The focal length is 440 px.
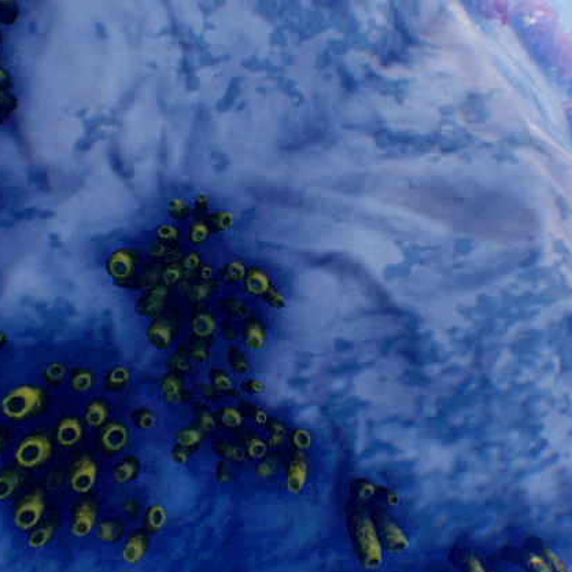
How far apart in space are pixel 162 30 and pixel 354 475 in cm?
386

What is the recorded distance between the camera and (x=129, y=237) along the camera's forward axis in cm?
353

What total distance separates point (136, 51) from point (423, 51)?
263 cm

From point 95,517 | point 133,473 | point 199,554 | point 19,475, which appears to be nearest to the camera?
point 19,475

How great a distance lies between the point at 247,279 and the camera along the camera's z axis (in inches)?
128

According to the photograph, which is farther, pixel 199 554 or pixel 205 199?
pixel 199 554

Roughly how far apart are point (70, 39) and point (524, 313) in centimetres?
412

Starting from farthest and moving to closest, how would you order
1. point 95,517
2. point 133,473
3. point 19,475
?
1. point 133,473
2. point 95,517
3. point 19,475

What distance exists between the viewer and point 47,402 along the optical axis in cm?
311

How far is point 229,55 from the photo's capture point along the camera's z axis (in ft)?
11.3

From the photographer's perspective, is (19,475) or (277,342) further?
(277,342)

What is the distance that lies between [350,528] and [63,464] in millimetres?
2261

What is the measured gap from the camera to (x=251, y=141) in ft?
11.8

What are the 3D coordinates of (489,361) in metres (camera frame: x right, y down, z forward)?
(1.60, 0.59, 3.67)

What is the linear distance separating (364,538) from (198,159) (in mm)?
3162

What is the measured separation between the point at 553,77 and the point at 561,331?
8627 millimetres

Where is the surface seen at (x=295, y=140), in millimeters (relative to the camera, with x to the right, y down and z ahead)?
(69, -1252, 3703)

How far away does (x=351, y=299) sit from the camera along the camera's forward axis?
370cm

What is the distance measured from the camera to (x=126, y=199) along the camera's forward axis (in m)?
3.48

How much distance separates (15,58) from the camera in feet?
10.2

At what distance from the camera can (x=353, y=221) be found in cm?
371

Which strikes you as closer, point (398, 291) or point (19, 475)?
point (19, 475)

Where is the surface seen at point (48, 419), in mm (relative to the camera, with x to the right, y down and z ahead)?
(-1919, 1061, 3457)
